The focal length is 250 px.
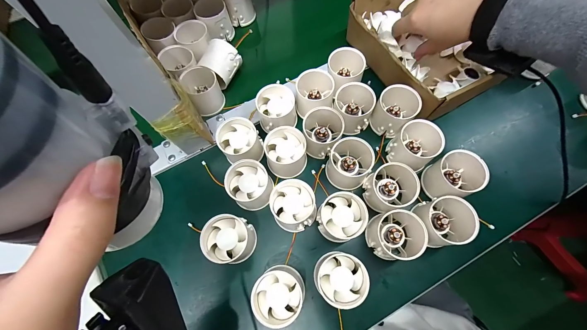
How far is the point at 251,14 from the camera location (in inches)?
17.31

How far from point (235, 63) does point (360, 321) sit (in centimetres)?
38.6

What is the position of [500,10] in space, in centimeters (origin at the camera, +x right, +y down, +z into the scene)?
(20.6, -15.4, 24.8)

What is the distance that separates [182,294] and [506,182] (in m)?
0.44

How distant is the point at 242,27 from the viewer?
1.466ft

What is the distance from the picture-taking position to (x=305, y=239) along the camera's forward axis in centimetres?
31.7

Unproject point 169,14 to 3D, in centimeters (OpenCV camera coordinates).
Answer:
(-19.8, -24.0, 39.8)

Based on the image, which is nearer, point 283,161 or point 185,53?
point 283,161

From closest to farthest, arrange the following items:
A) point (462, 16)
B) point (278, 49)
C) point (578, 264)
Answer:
point (462, 16) < point (578, 264) < point (278, 49)

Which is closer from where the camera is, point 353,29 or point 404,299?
point 404,299

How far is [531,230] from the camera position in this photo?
0.89 metres

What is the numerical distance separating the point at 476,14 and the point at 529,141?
0.21 metres

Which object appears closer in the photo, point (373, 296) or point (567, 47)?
point (567, 47)

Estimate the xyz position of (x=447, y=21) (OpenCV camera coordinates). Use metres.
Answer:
(0.175, -0.163, 0.282)

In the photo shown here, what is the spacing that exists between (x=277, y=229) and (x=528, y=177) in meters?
0.34

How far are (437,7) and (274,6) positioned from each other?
1.68 meters

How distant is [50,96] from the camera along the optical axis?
0.239ft

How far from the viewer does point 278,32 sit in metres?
1.81

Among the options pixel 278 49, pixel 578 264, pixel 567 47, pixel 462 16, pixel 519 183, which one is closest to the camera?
pixel 567 47

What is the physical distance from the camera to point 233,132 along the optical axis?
1.075ft

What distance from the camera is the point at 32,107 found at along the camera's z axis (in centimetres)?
6.5

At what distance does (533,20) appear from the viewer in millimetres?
228

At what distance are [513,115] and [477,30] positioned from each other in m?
0.17
